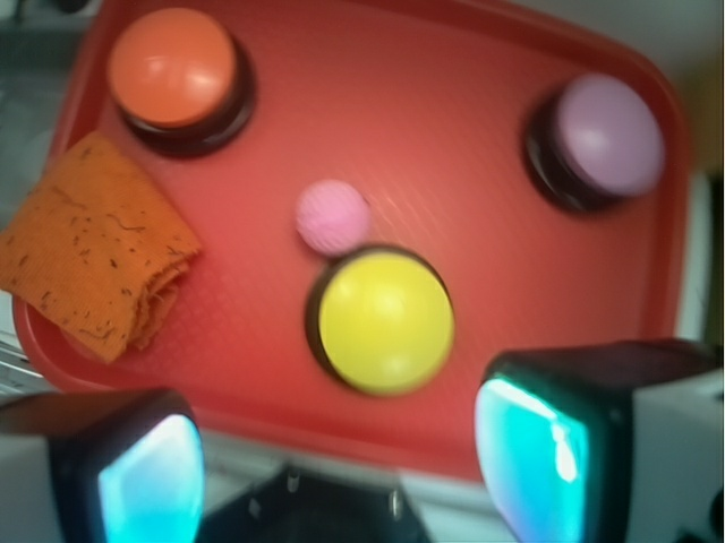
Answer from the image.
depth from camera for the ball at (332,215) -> around 21.4 cm
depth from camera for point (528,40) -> around 24.9 cm
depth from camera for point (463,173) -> around 24.4 cm
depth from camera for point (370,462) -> around 22.9 cm
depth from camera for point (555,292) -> around 24.7 cm
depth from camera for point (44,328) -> around 22.6 cm
